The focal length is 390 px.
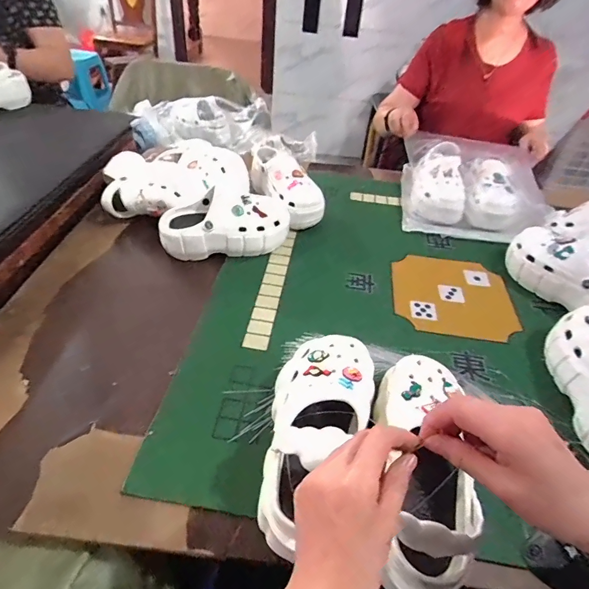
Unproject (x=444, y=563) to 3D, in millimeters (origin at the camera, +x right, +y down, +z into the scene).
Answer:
(133, 239, 351)

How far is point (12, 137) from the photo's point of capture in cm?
98.8

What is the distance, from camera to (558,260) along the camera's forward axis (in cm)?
69.3

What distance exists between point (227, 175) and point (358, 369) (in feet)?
1.72

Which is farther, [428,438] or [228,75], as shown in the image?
[228,75]

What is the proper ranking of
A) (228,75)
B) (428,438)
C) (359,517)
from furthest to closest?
(228,75) > (428,438) > (359,517)

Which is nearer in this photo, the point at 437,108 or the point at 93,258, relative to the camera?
the point at 93,258

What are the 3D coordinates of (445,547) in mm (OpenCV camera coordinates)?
(130, 218, 340)

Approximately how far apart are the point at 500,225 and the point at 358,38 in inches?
75.07

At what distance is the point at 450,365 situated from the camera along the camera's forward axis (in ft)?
2.02

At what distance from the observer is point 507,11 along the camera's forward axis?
1.00m

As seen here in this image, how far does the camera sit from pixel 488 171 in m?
0.89

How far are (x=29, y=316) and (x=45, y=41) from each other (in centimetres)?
102.1

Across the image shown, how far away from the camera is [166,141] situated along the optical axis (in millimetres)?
1289

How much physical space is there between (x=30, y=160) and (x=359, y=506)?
1159 millimetres

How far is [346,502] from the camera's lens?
24.7 centimetres

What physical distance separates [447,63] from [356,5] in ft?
4.53

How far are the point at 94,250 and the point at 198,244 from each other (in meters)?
0.20

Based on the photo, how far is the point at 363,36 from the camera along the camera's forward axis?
2.24 metres

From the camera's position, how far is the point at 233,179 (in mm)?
818

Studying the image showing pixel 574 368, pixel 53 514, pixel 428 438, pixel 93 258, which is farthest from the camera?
pixel 93 258

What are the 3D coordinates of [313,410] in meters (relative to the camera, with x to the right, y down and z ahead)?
(0.020, 0.128, 0.433)

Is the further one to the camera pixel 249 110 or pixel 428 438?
pixel 249 110
